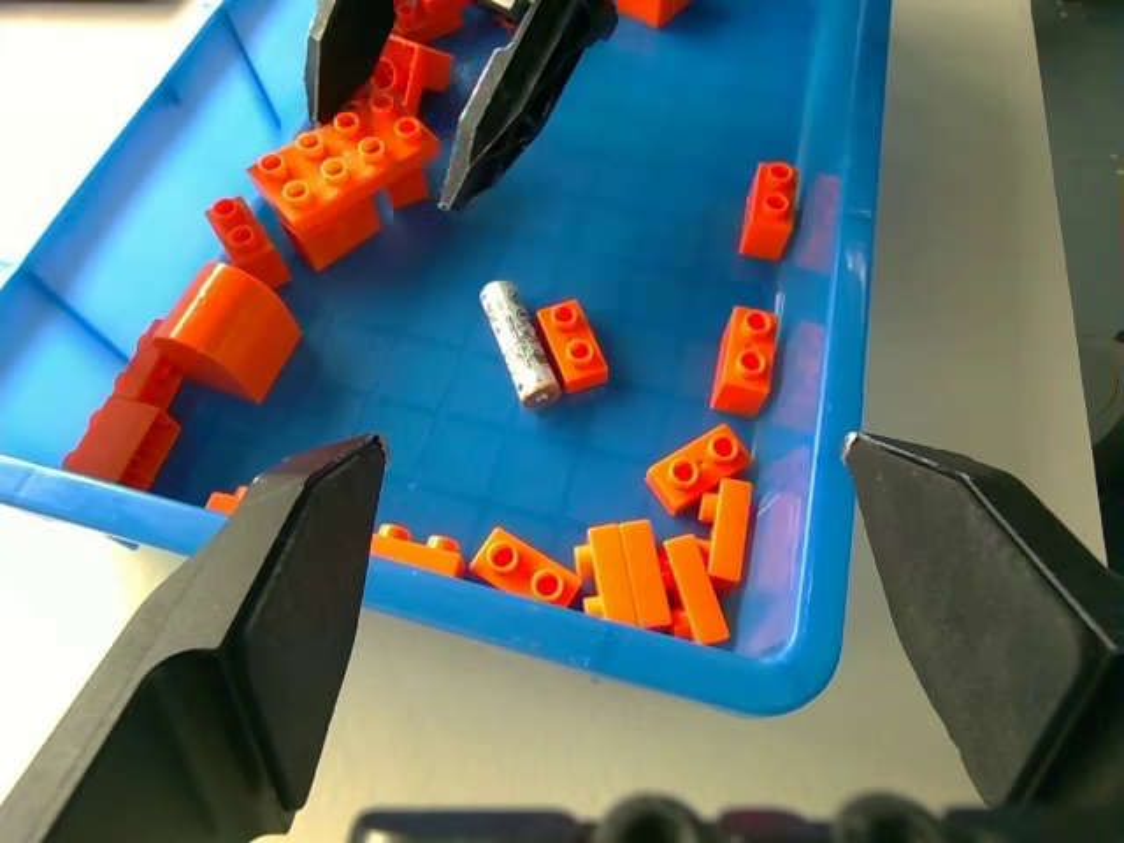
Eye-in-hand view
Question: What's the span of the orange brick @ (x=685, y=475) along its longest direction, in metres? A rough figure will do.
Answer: I'd say 0.03 meters.

